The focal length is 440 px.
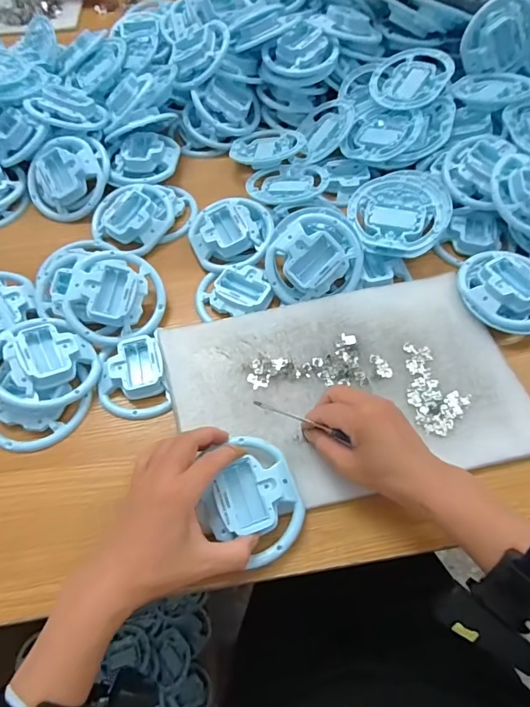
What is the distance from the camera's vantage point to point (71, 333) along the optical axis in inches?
17.71

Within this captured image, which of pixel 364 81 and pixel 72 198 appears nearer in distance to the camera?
pixel 72 198

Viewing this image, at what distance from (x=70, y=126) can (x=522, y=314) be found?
59.5cm

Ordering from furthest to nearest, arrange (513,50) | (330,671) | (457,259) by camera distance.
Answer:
(513,50) → (457,259) → (330,671)

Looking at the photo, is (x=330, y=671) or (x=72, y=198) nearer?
(x=330, y=671)

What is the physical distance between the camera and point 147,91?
576mm

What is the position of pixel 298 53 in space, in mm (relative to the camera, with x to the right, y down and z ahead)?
(44, -395, 579)

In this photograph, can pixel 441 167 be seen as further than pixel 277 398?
Yes

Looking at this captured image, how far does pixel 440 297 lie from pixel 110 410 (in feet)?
1.208

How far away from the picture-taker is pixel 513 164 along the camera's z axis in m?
0.504

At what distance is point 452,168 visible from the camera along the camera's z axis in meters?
0.534

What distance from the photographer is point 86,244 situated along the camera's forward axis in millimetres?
524

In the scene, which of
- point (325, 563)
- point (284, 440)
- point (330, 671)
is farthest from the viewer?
point (330, 671)

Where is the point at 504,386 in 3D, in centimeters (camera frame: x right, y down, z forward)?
(23.7, 3.3, 43.3)

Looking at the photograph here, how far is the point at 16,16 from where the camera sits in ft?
2.644

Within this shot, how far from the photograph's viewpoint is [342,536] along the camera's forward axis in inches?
14.54

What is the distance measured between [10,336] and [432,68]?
0.614m

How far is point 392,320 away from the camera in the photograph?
0.474m

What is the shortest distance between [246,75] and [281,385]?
46.0 cm

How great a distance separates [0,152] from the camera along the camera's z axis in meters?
0.561

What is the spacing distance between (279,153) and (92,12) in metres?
0.587

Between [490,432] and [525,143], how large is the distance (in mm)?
348

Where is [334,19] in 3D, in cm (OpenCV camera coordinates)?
(9.4, -44.8, 59.0)
